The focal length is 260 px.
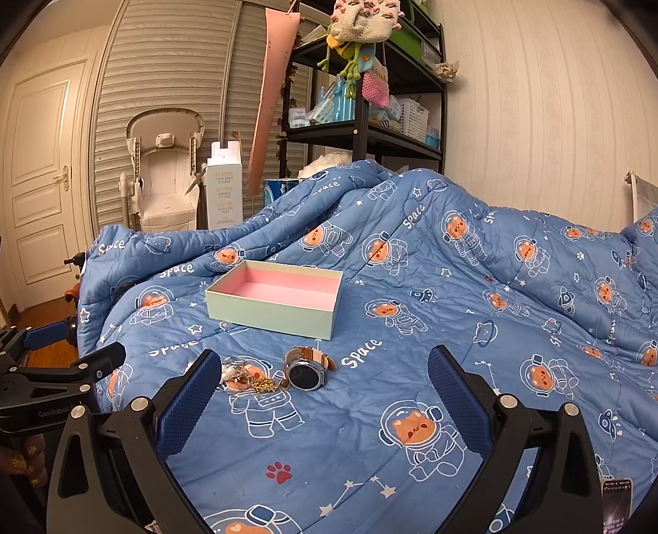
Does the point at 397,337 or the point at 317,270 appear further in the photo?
the point at 317,270

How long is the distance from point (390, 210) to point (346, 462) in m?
0.496

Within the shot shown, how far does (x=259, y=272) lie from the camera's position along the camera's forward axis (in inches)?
19.74

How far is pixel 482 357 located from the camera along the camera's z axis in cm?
31.7

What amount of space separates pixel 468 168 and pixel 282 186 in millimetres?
1099

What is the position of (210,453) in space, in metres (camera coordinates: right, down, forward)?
(-0.102, 0.160, 0.161)

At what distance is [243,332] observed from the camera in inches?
13.78

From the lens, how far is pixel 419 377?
287 millimetres

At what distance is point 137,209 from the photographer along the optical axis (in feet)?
3.499

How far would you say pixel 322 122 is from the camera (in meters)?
1.007

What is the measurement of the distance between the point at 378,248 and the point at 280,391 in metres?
0.384

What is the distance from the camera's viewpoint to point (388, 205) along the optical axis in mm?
555

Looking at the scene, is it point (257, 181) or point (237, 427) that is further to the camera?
point (257, 181)

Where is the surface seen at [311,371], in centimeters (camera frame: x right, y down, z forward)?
(-1.8, 11.4, 26.5)

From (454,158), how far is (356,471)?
61.36 inches

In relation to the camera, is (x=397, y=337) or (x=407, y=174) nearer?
(x=397, y=337)

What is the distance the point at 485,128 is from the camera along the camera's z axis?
3.577 ft
